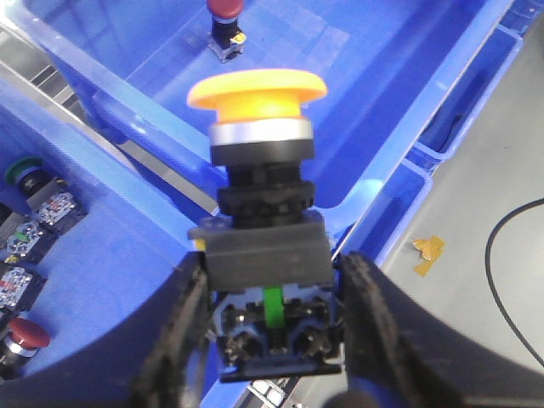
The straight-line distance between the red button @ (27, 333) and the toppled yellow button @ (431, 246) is 1136 millimeters.
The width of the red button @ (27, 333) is 22 millimeters.
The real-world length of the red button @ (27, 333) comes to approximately 37 millimeters.
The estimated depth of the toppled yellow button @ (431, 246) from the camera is 1262 millimeters.
